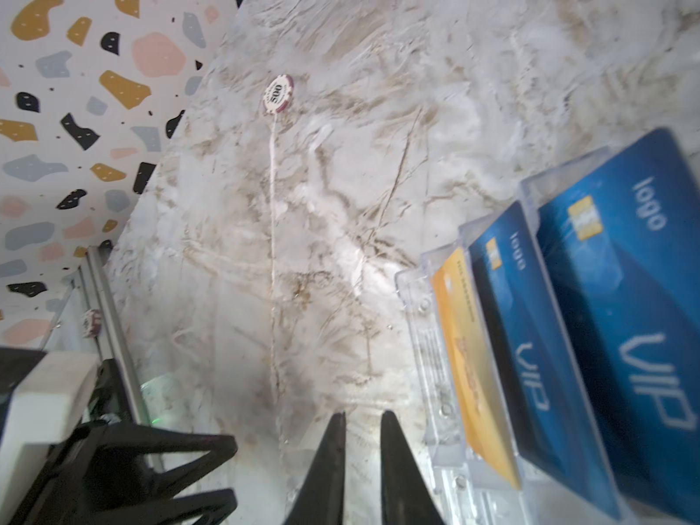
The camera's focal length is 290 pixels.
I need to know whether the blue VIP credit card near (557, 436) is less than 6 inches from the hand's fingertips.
Yes

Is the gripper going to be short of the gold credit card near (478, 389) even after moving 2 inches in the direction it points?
No

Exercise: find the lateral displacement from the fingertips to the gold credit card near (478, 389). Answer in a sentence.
Lining my fingers up with the gold credit card near (478, 389) takes a sideways move of 2.0 inches right.

